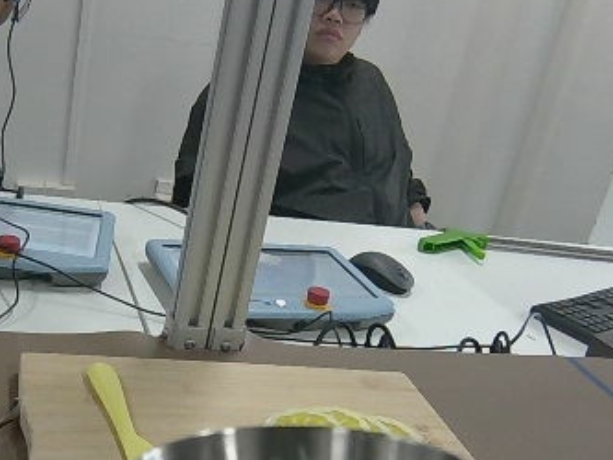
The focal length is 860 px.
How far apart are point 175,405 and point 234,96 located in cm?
23.5

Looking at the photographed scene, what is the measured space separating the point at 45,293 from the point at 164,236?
0.304 meters

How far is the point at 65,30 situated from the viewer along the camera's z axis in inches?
96.15

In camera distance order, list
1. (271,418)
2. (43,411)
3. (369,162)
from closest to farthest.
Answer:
(43,411) < (271,418) < (369,162)

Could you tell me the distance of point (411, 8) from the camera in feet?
9.280

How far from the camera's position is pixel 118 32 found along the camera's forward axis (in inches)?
98.65

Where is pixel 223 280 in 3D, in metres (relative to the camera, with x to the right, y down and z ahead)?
(-0.069, 0.042, 0.709)

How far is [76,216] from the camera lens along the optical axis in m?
1.207

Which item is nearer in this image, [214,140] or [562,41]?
[214,140]

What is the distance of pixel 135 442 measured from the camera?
1.785 ft

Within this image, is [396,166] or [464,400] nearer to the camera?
[464,400]

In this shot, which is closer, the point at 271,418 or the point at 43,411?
the point at 43,411

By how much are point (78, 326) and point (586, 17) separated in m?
2.069

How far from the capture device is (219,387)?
2.124ft

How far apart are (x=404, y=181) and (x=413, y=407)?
122.0cm

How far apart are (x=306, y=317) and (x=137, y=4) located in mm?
1705

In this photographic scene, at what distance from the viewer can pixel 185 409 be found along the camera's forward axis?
0.606 metres

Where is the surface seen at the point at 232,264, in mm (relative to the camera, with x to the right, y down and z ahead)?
(-61, 28, 706)

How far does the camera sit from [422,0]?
2.834 m

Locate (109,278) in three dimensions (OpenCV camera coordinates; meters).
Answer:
(-0.257, 0.063, 1.100)

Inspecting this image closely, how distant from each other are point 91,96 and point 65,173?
0.809 ft

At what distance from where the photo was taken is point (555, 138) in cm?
266.1

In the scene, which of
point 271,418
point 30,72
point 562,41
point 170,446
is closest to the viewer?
point 170,446
